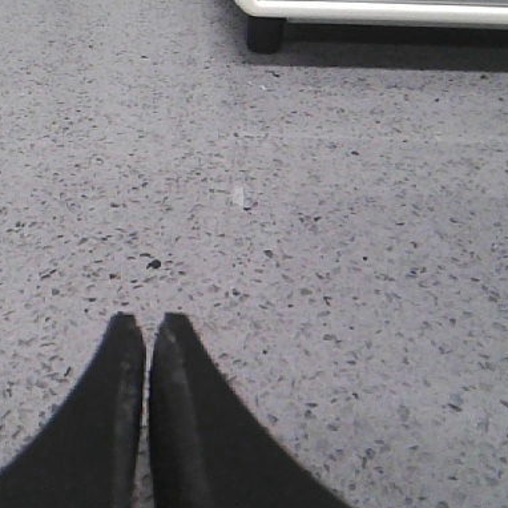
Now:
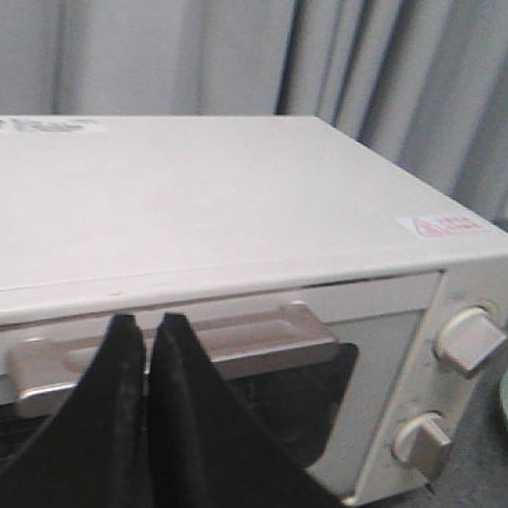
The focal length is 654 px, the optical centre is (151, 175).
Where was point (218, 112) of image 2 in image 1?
out of view
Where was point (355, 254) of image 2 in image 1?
out of view
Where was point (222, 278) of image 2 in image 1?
out of view
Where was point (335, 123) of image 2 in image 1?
out of view
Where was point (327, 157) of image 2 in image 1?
out of view
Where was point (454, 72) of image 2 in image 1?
out of view
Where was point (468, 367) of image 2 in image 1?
out of view
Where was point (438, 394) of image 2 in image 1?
out of view
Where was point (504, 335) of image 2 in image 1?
out of view
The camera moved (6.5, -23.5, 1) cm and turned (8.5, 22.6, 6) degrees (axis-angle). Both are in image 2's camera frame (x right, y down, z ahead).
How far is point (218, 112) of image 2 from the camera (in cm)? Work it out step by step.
Match in image 1: out of view, so can't triangulate
Depth by eye: about 64.3 cm
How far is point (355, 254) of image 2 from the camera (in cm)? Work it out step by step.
Match in image 1: out of view, so can't triangulate
Depth by eye: about 31.2 cm
